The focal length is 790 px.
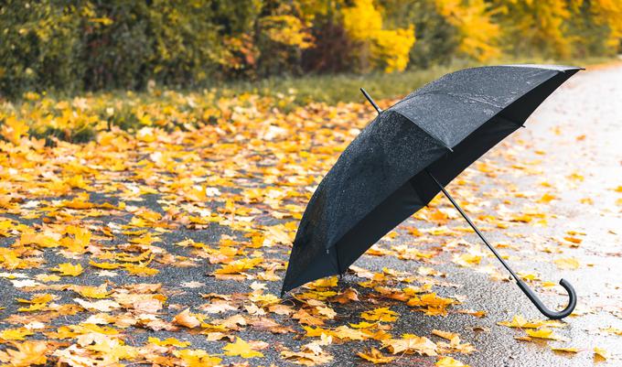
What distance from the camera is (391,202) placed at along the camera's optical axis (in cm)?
364

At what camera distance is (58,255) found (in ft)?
13.5

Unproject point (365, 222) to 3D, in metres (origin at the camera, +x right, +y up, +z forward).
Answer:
(0.25, -0.18, 3.57)

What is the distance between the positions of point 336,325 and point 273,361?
20.0 inches

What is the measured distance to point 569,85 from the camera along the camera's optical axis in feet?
71.2

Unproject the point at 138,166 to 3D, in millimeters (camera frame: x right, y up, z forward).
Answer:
(-1483, 149, 6781)

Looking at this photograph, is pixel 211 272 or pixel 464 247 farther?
pixel 464 247

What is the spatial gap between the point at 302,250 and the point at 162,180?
304 centimetres

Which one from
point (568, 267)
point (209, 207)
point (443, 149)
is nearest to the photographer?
point (443, 149)

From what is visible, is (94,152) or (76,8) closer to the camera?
(94,152)

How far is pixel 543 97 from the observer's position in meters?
3.66

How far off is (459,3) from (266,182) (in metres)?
14.4

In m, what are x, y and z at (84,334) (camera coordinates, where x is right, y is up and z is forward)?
(-0.84, -0.56, 2.94)

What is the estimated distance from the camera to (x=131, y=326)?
3.16 metres

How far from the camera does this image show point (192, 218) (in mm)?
5004

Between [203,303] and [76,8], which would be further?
[76,8]

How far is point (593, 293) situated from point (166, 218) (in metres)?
2.59

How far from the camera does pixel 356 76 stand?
51.6ft

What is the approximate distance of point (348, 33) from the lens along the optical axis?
1550 cm

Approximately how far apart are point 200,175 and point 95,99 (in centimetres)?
334

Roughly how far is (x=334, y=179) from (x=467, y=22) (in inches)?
661

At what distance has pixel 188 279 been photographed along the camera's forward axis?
3.89 m

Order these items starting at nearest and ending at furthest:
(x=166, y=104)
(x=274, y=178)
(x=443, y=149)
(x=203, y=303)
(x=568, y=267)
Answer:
(x=443, y=149) → (x=203, y=303) → (x=568, y=267) → (x=274, y=178) → (x=166, y=104)
